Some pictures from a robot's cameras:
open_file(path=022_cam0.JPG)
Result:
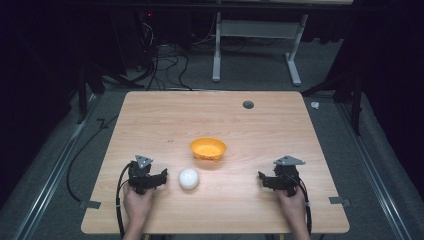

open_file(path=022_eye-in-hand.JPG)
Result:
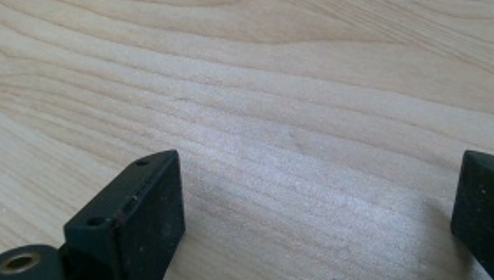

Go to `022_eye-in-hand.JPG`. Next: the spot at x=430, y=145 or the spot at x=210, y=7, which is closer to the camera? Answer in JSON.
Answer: {"result": "spot at x=430, y=145"}
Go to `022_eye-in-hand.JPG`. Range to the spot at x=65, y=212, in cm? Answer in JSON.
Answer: {"result_cm": 11.0}
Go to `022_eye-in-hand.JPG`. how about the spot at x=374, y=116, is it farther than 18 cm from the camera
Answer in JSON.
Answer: {"result": false}
